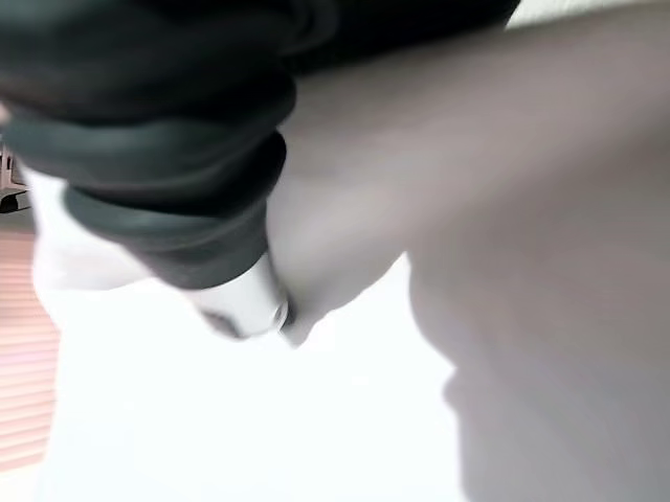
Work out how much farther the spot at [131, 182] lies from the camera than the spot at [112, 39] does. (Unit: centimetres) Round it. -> 2 cm
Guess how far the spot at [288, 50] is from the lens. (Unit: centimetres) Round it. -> 6 cm
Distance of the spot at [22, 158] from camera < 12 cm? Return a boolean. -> true
